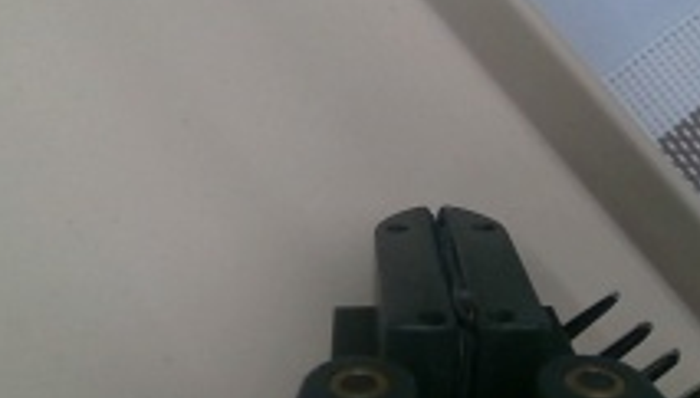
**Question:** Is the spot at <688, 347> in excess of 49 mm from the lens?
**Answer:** yes

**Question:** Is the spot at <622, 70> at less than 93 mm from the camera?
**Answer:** no

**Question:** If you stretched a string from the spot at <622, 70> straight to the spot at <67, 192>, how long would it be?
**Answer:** about 97 mm

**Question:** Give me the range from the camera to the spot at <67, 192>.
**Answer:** about 117 mm

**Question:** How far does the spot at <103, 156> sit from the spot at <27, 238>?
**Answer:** about 18 mm

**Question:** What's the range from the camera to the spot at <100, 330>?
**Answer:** about 112 mm

